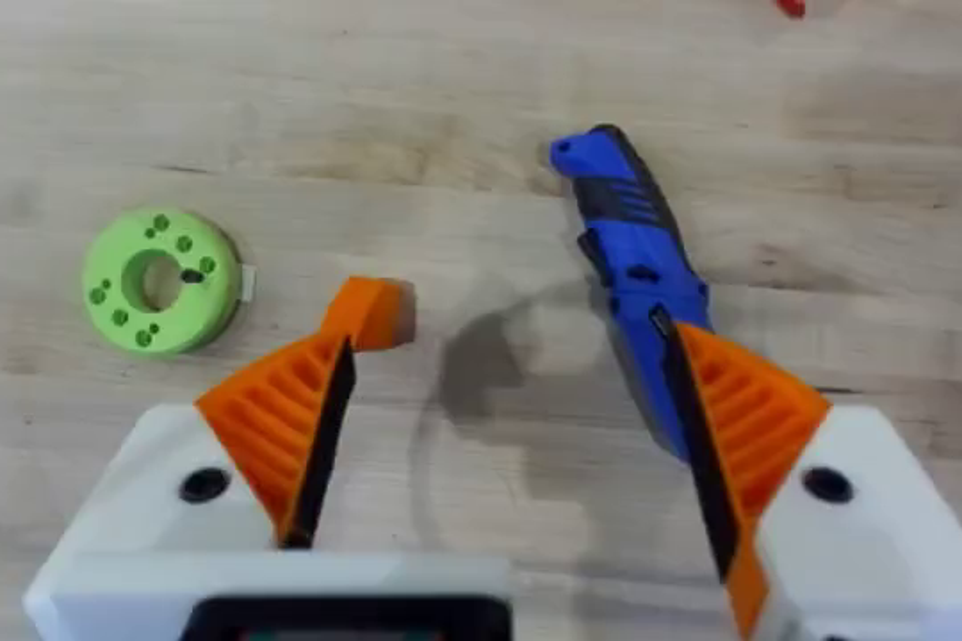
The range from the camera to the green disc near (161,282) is 403 millimetres.
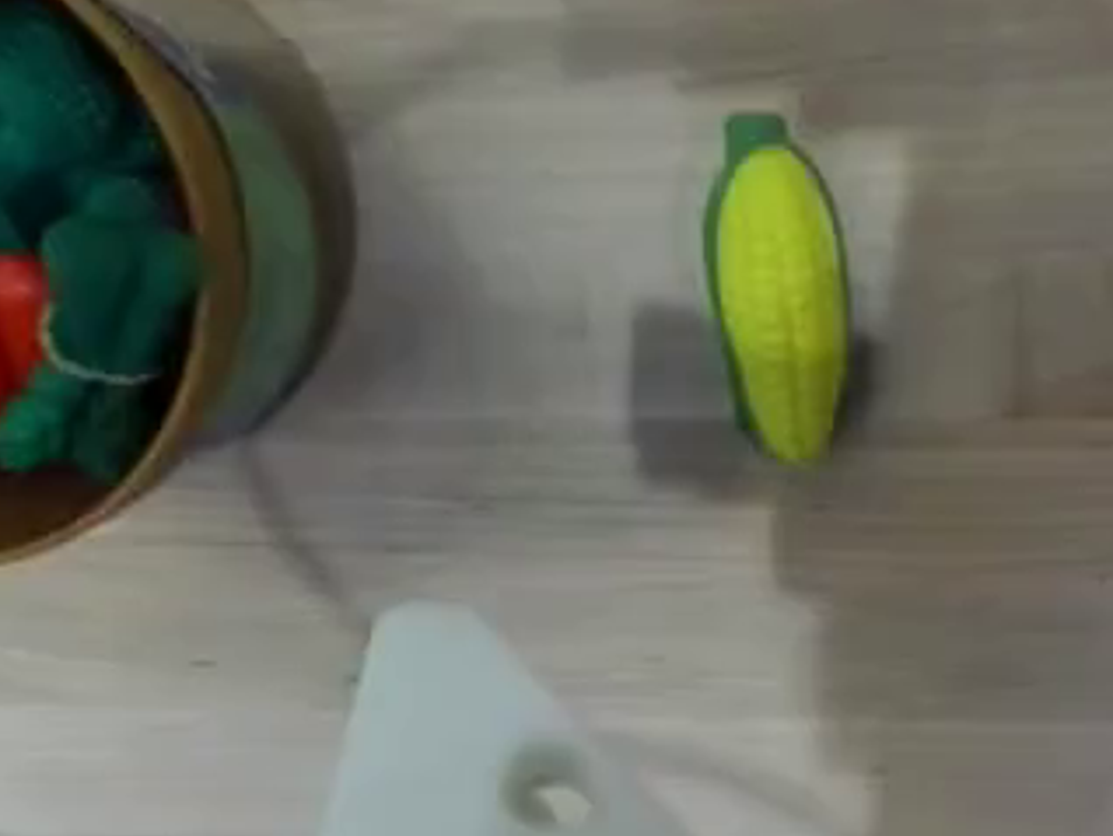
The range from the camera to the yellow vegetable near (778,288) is 329 millimetres.
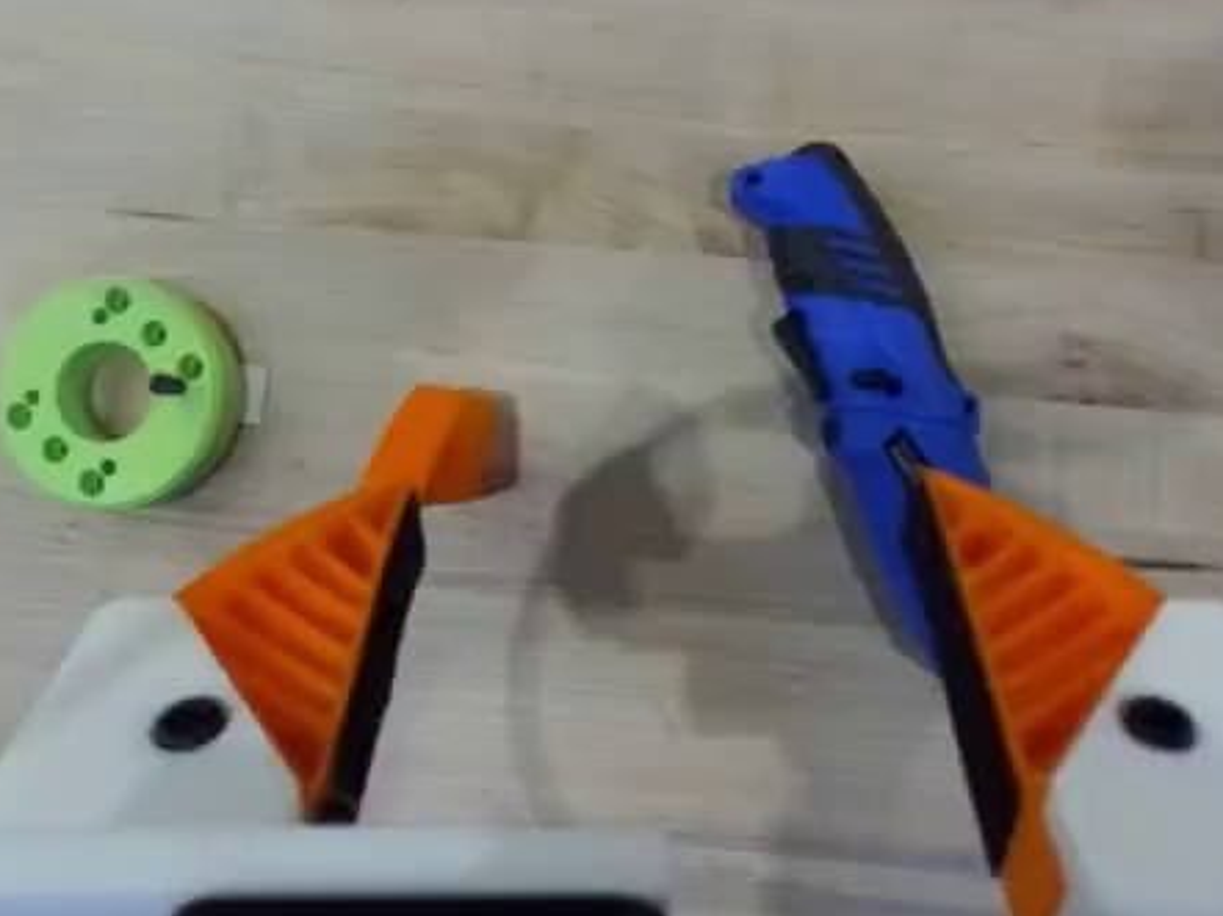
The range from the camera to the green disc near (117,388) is 398 millimetres.
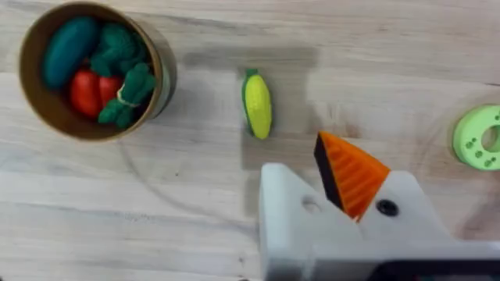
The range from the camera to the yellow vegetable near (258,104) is 359 millimetres.
